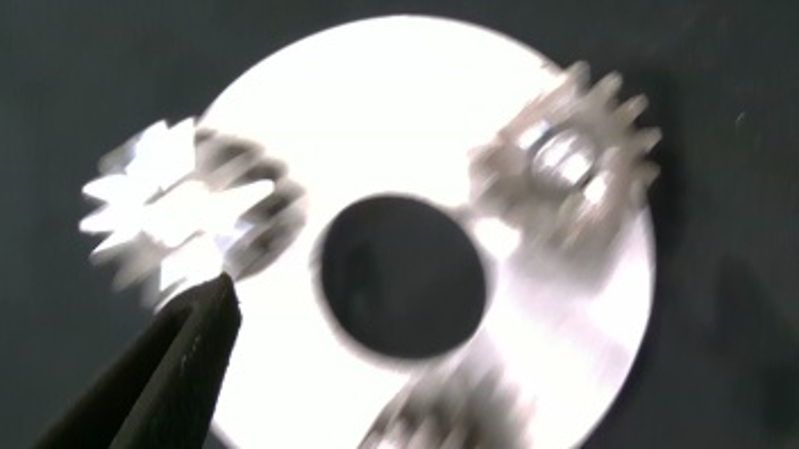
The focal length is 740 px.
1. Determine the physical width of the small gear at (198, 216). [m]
0.043 meters
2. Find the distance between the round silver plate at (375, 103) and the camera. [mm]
188 millimeters
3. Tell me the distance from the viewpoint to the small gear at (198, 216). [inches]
6.7 inches
